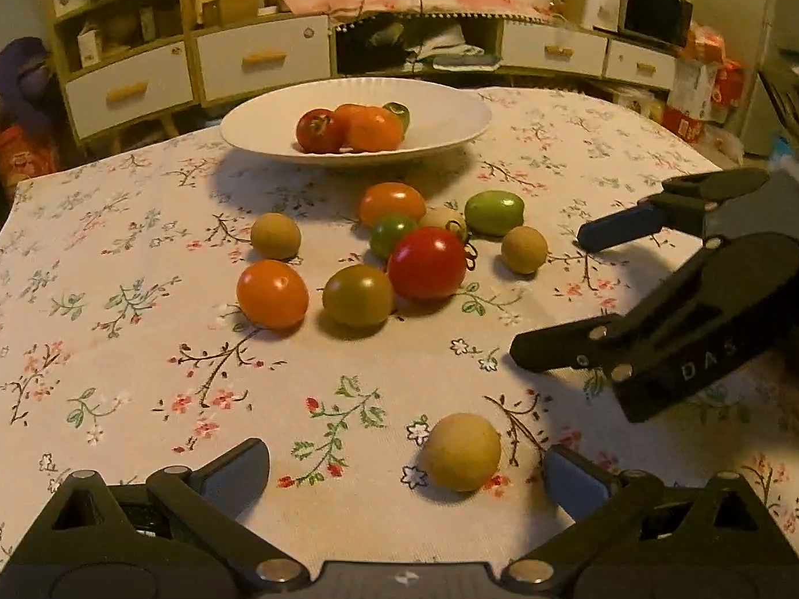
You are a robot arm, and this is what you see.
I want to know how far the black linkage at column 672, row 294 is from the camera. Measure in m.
Depth: 0.127 metres.
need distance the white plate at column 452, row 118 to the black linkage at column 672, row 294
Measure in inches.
Estimated: 10.3 inches.
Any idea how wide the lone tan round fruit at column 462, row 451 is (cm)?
Maybe 2.6 centimetres.
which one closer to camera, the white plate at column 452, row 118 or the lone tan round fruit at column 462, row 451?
The lone tan round fruit is closest.
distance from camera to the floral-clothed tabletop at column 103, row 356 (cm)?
The camera is 17.8 centimetres from the floral-clothed tabletop at column 103, row 356.
